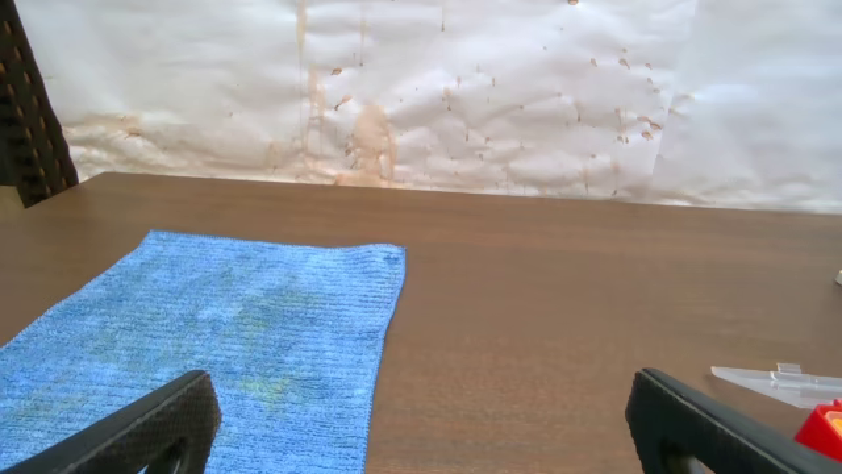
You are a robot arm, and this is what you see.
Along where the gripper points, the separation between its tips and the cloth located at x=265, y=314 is 225 mm.
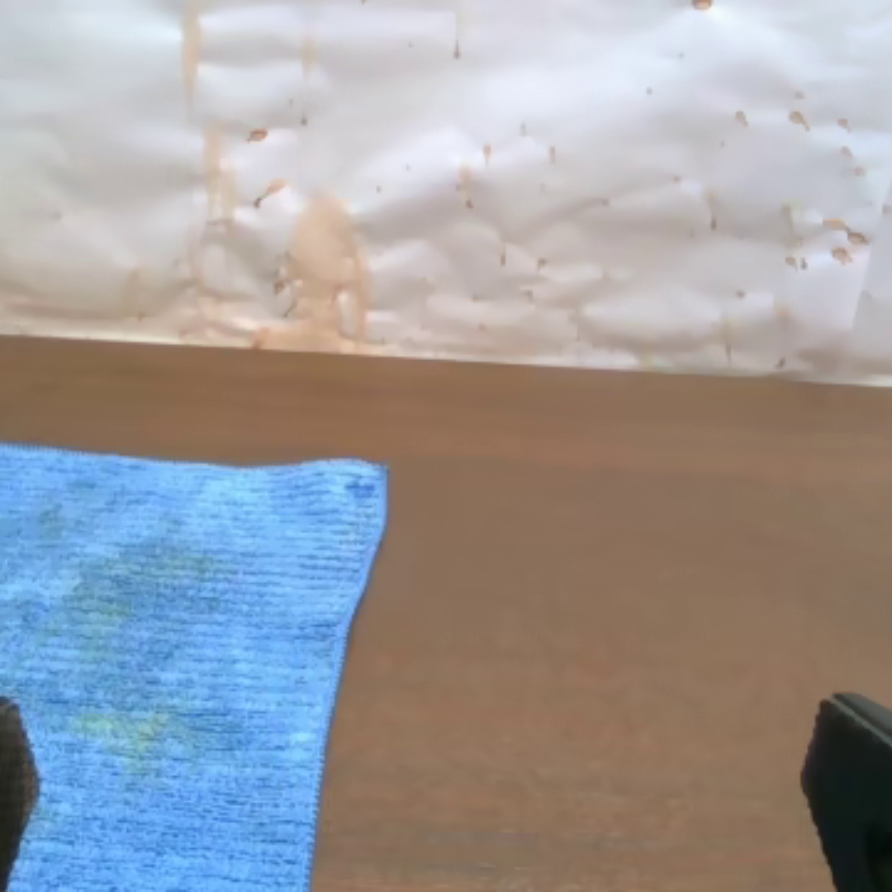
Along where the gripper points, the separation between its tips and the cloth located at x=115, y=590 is 225 mm.
